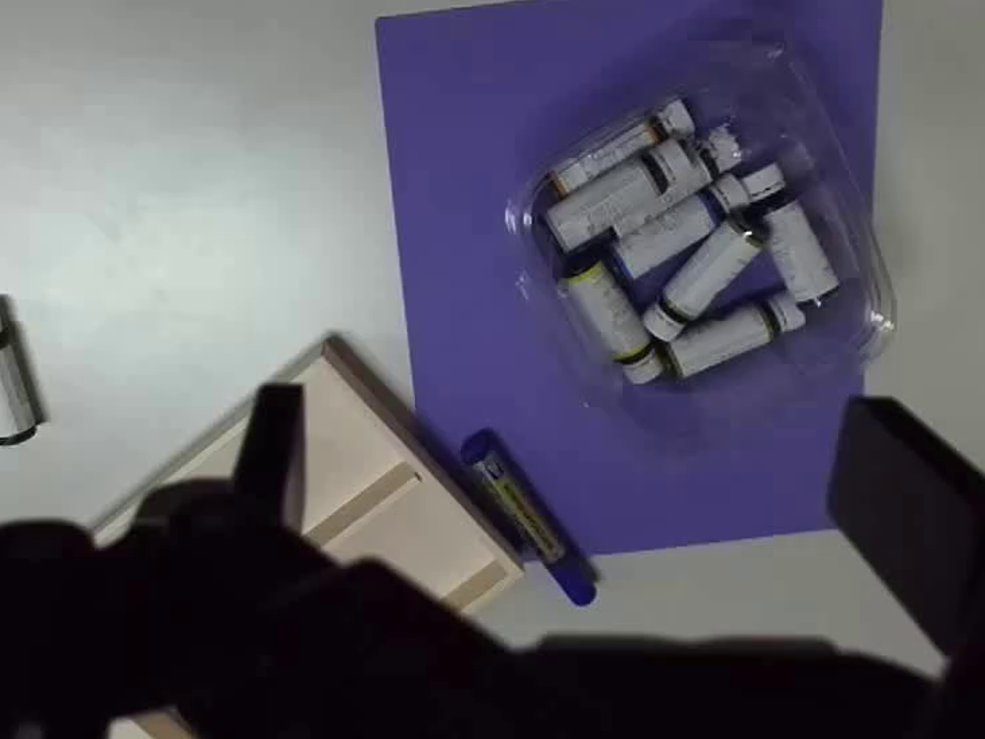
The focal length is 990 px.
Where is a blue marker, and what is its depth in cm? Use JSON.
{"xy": [527, 514], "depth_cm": 58.0}
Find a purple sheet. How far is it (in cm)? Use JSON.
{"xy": [466, 135], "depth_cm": 52.7}
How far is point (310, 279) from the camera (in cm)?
55.2
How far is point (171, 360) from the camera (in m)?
0.567
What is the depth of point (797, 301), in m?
0.531
